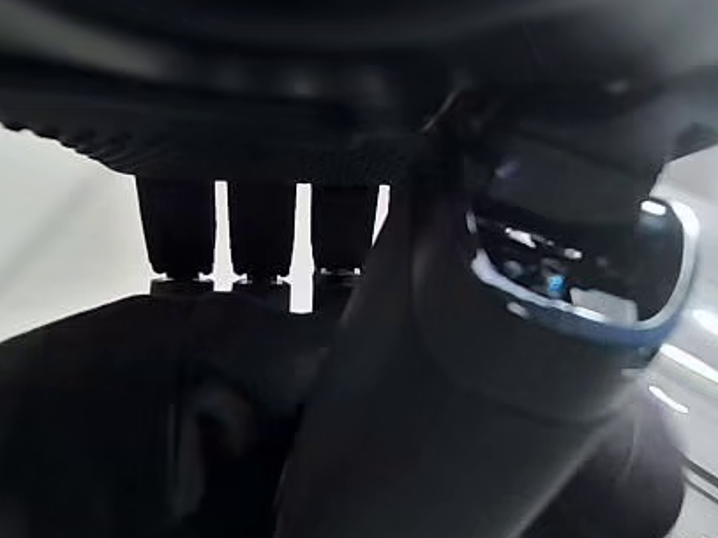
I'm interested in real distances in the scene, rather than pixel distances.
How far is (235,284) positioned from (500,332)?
97 mm

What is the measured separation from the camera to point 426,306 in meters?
0.06

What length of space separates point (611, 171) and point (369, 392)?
1.46 inches

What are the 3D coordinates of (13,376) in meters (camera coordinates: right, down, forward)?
(-0.065, 0.020, 0.096)

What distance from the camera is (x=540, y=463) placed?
0.214ft

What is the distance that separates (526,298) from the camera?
5.5 cm

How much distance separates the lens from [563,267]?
0.06 metres

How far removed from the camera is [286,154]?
74 millimetres

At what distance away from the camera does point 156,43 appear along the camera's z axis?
51mm

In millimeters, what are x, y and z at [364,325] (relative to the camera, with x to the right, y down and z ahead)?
(1, 7, 66)

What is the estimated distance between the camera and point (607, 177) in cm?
6.0

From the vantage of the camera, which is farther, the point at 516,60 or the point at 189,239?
the point at 189,239

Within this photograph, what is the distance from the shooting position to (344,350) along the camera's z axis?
0.228ft

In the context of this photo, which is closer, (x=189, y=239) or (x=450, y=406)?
(x=450, y=406)

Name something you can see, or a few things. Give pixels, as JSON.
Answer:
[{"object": "black cloth", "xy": [50, 530]}]

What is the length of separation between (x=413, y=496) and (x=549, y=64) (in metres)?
0.05

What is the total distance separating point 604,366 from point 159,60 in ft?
0.18

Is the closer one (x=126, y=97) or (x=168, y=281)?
(x=126, y=97)
